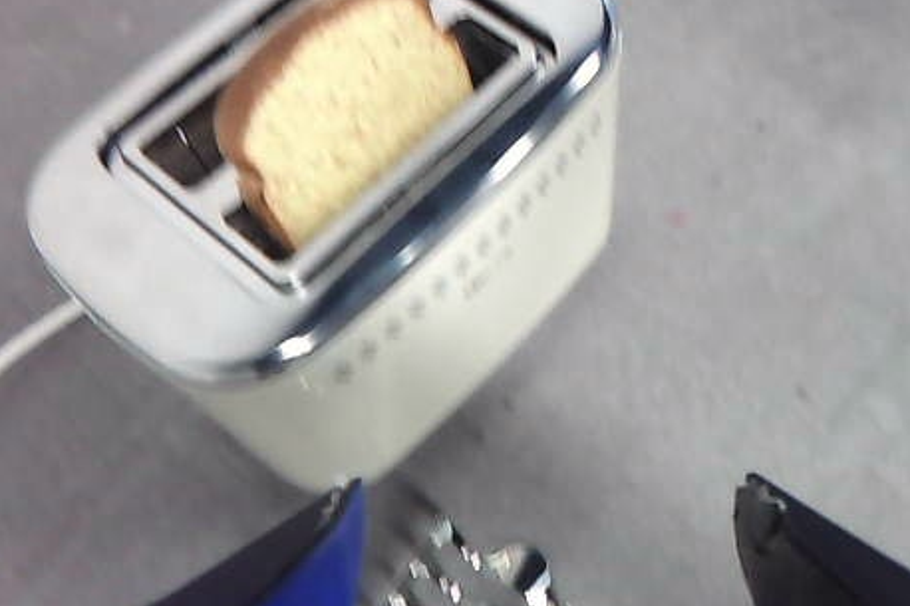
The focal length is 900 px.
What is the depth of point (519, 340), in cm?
50.7
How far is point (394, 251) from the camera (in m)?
0.35
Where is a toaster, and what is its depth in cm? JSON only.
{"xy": [330, 352], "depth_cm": 35.3}
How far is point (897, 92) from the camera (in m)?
0.60
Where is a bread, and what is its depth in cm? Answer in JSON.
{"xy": [348, 86], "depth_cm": 35.2}
